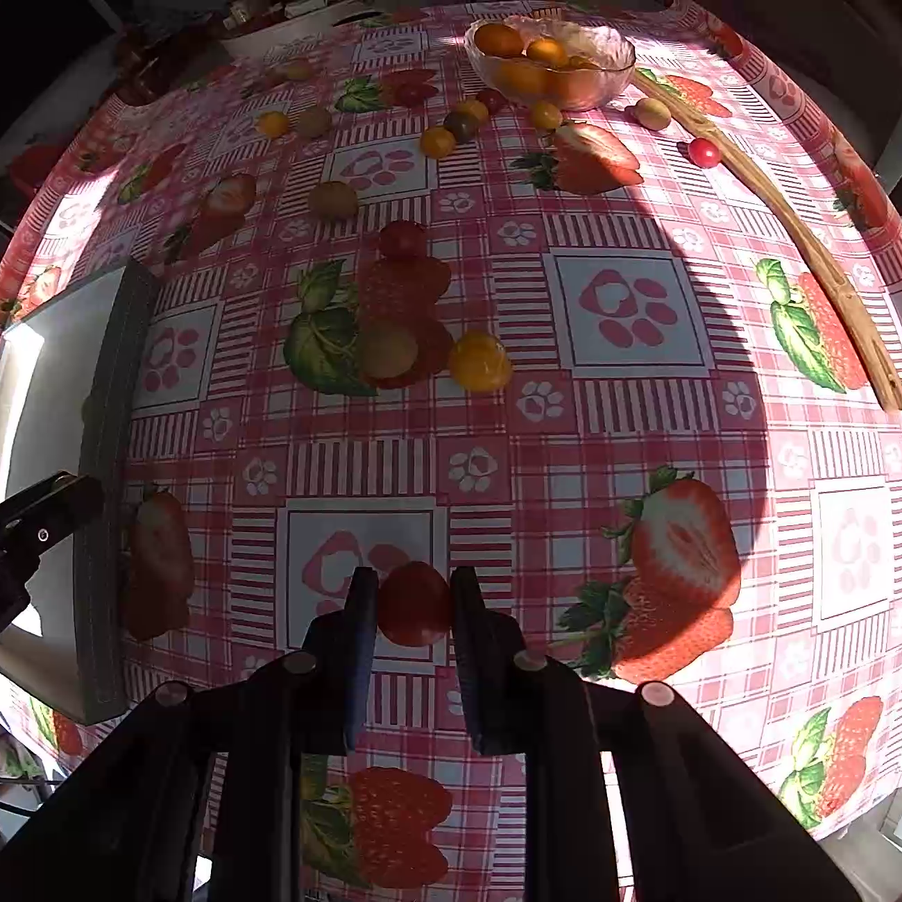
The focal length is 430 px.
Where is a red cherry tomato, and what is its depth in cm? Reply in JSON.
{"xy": [412, 602], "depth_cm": 10.9}
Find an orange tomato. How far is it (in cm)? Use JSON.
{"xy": [477, 358], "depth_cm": 15.9}
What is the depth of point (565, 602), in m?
0.15
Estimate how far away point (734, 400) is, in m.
0.15
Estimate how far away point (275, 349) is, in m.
0.21
